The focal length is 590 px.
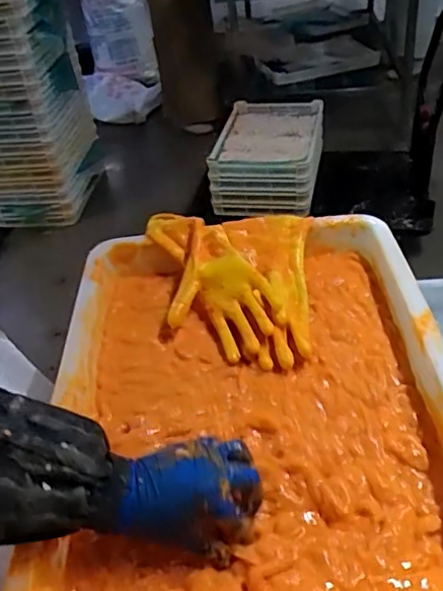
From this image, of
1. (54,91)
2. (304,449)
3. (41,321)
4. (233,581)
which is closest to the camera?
(233,581)

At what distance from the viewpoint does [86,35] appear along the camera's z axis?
2323mm

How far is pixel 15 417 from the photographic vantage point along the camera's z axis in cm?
42.7

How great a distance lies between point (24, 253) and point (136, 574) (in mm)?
1770

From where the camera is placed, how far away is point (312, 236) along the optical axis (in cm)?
78.4

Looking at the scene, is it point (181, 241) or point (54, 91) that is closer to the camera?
point (181, 241)

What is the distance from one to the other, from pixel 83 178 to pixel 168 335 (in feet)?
5.049

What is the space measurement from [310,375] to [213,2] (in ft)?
6.879

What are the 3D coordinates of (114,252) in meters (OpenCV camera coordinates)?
(-0.138, -0.055, 0.760)

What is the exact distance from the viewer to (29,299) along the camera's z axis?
2016mm

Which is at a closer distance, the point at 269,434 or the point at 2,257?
the point at 269,434

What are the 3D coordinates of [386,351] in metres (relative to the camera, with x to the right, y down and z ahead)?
(0.184, 0.062, 0.648)

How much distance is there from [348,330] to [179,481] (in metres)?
0.296

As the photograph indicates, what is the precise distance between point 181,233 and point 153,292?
0.278 feet

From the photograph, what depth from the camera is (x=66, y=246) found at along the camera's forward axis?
2208 mm

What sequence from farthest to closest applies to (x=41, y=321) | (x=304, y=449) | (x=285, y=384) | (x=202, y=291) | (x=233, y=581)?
1. (x=41, y=321)
2. (x=202, y=291)
3. (x=285, y=384)
4. (x=304, y=449)
5. (x=233, y=581)

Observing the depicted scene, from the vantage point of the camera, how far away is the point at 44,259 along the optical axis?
2134 millimetres

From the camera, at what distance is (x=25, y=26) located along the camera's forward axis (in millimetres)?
1646

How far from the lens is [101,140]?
2492 millimetres

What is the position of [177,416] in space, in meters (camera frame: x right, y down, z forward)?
(-0.044, 0.123, 0.601)

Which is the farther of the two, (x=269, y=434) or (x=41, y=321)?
(x=41, y=321)

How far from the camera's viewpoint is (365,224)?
2.565 feet

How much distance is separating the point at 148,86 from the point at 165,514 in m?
2.606
